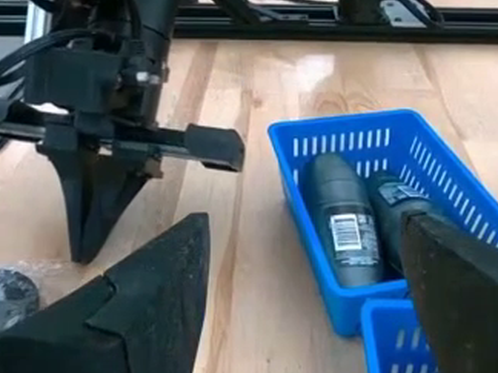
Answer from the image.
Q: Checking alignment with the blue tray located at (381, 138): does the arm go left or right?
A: Right
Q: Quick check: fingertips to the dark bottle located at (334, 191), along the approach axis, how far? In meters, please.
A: 0.190m
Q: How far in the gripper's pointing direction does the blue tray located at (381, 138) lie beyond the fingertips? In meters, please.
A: 0.250m
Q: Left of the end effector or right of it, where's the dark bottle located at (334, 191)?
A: Right
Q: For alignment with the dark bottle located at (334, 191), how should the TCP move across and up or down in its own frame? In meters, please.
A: Right: 0.037m, down: 0.082m
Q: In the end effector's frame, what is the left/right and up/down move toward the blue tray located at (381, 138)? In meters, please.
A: Right: 0.080m, down: 0.068m
